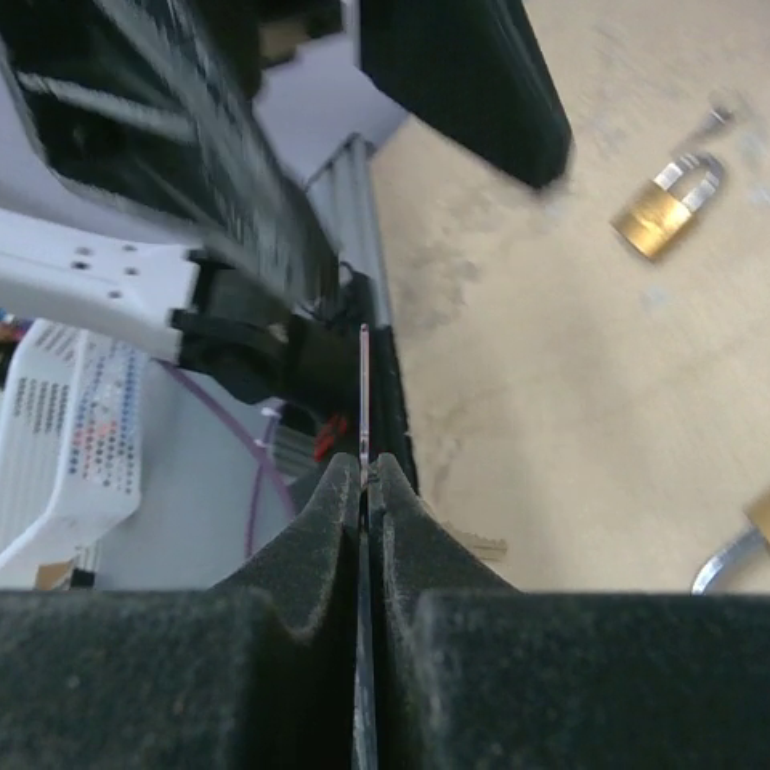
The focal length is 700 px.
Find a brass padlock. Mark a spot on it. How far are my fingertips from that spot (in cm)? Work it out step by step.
Where the fingertips would meet: pixel (364, 467), depth ≈ 15.0 cm
Brass padlock: pixel (655, 217), depth ≈ 36.5 cm
Ahead = object depth - fingertip depth = 36.5 - 15.0 = 21.5 cm
Right of the fingertips ≈ 15.1 cm
Down from the fingertips ≈ -10.9 cm
Total distance = √(ahead² + right² + down²) = √(21.5² + 15.1² + (-10.9)²) = 28.4 cm
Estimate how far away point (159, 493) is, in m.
0.758
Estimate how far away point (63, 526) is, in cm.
71.9
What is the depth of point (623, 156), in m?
0.415
